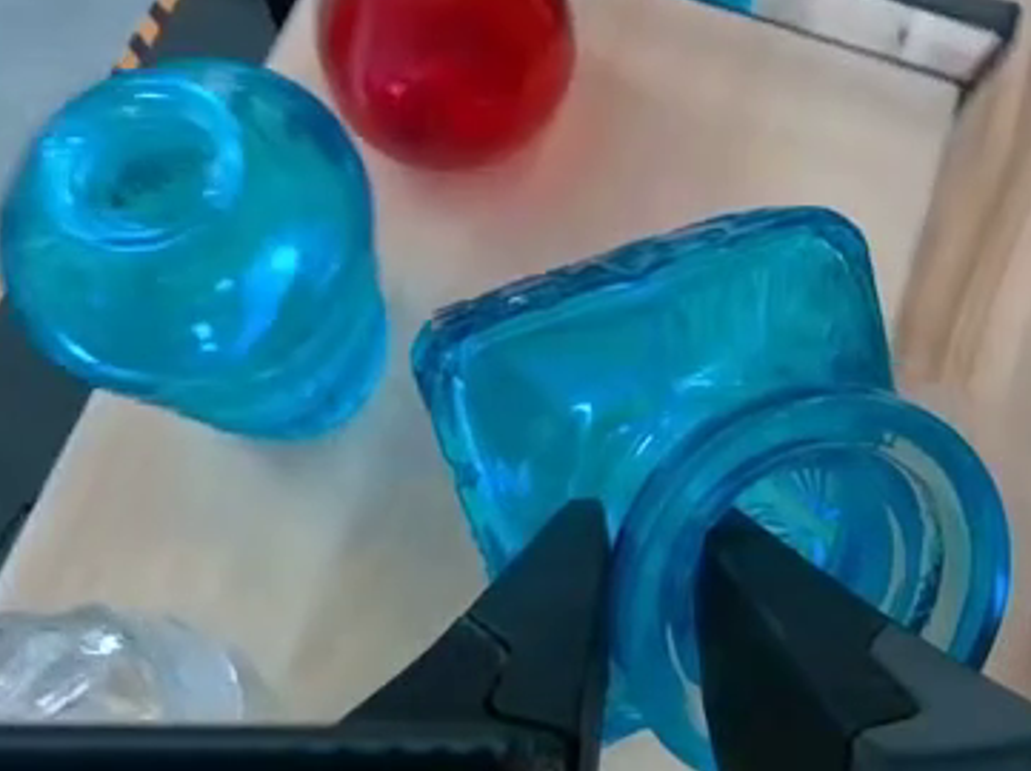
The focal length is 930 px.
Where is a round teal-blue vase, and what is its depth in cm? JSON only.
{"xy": [184, 224], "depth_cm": 16.6}
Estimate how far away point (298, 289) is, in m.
0.177
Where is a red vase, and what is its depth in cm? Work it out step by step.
Position in the image: (444, 4)
Edges: (318, 15), (566, 15)
Span in the image = 566 - 318 = 248 px
Physical span ≈ 6.1 cm
Depth = focal length × physical span / span in the image = 930 × 6.1 / 248 = 22.9 cm
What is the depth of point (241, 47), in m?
1.412
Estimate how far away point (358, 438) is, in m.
0.240
